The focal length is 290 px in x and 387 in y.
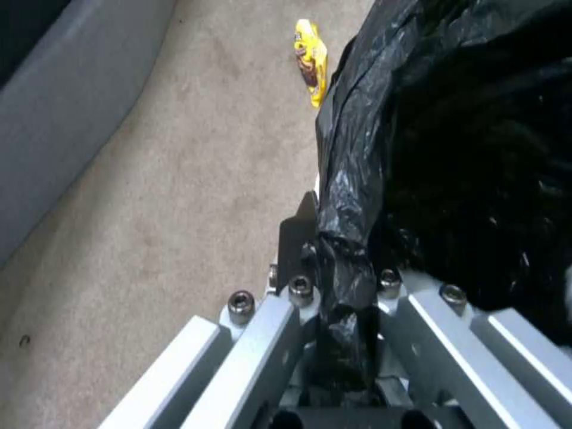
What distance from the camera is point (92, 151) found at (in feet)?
2.04

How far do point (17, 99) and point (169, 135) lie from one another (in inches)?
9.72

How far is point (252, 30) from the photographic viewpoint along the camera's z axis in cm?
76.7

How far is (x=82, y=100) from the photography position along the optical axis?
0.56m

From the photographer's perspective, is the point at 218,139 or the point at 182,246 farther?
the point at 218,139

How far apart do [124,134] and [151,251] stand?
266 mm

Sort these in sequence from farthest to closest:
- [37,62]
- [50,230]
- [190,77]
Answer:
[190,77] > [50,230] > [37,62]

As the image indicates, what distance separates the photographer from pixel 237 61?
717 millimetres

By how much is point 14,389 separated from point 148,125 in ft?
1.40

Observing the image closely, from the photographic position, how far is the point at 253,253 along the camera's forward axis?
0.49m

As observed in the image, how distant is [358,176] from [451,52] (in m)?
0.06

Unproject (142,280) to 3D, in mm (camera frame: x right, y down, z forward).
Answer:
(-242, 79, 493)

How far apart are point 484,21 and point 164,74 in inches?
29.87

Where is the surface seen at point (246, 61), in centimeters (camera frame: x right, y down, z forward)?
(-9.5, -29.1, 71.5)

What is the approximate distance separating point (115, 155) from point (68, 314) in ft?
0.87

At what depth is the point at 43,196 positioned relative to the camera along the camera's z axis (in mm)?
558

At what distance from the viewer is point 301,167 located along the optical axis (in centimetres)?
55.0

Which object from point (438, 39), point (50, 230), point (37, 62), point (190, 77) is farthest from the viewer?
point (190, 77)

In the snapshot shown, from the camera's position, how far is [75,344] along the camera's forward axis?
459mm

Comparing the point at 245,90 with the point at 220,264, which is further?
the point at 245,90

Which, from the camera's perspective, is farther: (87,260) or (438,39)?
(87,260)

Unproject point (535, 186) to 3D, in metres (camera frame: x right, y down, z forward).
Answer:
(0.153, -0.015, 0.176)

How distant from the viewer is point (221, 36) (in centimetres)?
77.4
